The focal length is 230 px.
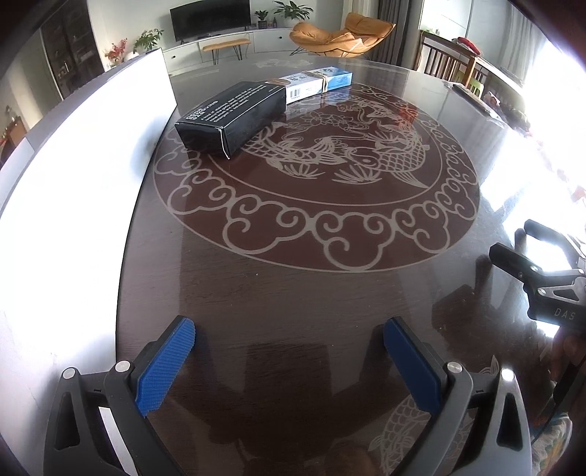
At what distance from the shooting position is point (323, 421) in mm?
86

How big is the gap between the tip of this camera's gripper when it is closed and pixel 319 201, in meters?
0.074

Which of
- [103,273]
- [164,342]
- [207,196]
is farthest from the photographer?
[207,196]

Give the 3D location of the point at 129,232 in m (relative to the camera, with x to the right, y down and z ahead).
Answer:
(-0.115, -0.016, 0.135)

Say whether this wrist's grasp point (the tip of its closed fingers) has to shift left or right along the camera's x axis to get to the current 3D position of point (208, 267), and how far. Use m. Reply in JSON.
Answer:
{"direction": "left", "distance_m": 0.045}

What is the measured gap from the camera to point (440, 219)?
13.9 centimetres

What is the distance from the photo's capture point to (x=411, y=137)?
189mm

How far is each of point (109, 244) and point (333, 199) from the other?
154mm

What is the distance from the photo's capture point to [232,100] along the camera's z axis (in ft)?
0.527

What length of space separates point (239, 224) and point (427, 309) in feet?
0.409

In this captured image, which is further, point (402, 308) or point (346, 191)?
point (346, 191)

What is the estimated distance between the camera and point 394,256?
12.6cm

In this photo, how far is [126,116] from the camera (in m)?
0.127

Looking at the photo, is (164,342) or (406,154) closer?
(164,342)

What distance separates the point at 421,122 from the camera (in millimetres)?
210

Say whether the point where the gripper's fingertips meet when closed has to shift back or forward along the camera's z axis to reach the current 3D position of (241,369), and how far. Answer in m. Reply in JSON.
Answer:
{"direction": "back", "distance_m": 0.032}

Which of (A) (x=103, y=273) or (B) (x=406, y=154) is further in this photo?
(B) (x=406, y=154)

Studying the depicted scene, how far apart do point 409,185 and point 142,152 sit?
0.232 metres

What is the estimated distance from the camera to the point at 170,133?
0.196m

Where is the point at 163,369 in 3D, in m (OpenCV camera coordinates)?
(-0.050, 0.047, 0.073)

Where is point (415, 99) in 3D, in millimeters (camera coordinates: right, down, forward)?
(198, -240, 246)

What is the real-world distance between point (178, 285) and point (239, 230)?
1.95 inches

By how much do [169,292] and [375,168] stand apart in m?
0.172

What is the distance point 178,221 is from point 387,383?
15.9 centimetres

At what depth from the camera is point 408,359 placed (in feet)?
0.253

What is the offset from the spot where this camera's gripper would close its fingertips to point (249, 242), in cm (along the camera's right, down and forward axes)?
(-2.2, -4.2, 0.0)

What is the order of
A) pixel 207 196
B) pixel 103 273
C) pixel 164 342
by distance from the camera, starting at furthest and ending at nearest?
1. pixel 207 196
2. pixel 103 273
3. pixel 164 342
